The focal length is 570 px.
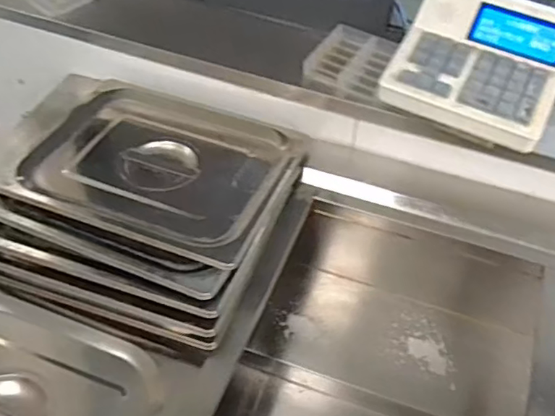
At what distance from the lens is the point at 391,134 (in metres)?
0.80

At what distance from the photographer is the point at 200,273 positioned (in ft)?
2.03

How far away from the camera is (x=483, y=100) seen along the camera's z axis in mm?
674

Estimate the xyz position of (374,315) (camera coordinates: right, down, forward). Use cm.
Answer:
(14.4, 16.0, 83.4)

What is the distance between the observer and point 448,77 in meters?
0.70

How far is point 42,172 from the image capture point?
2.441ft

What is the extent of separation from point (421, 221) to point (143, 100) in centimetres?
46.2

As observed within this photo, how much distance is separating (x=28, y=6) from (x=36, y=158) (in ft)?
0.86

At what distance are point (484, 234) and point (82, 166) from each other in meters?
0.53

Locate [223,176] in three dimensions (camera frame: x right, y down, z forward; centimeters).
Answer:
(-10.1, -5.9, 109.8)

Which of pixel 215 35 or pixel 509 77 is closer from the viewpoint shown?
pixel 509 77

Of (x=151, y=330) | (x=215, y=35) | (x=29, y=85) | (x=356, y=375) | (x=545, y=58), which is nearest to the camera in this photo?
(x=151, y=330)

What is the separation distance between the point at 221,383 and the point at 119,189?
284mm

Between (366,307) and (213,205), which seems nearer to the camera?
(366,307)

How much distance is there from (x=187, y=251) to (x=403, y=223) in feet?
0.97

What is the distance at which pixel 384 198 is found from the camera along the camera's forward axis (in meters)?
0.76

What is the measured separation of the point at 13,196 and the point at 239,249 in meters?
0.29

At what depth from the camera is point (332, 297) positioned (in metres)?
0.86

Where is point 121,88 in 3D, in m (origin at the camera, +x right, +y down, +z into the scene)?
(-0.240, -0.182, 0.902)

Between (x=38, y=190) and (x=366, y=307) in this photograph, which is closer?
(x=38, y=190)

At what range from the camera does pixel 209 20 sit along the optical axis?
2.967ft

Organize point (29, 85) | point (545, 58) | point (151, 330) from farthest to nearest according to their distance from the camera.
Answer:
1. point (29, 85)
2. point (545, 58)
3. point (151, 330)

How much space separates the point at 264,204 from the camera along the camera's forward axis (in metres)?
0.71
